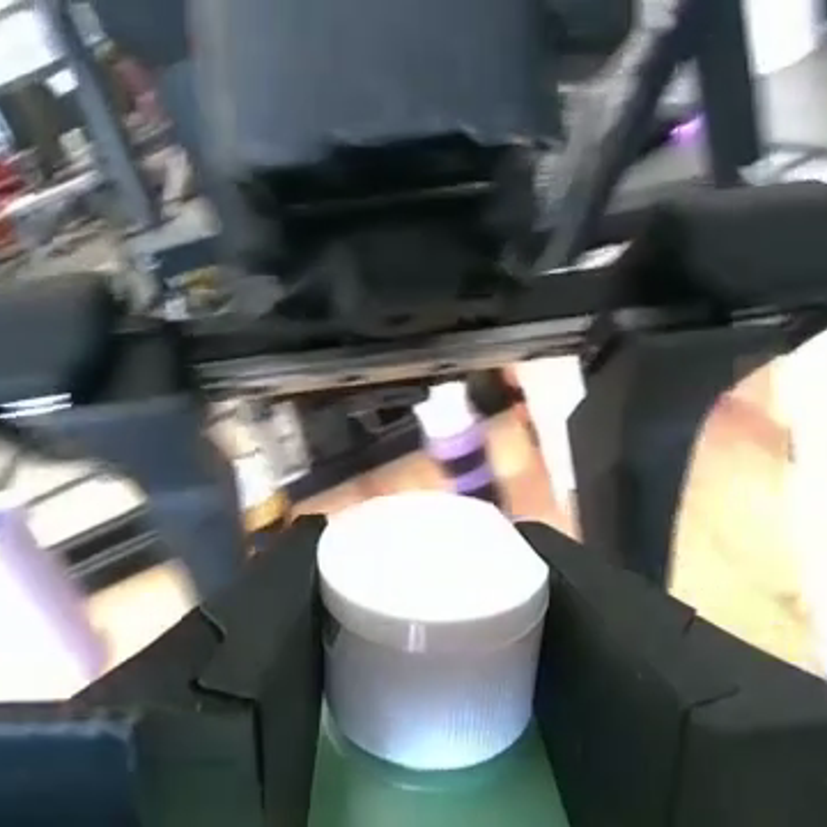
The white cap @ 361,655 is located 1 inch from the end effector's fingertips.
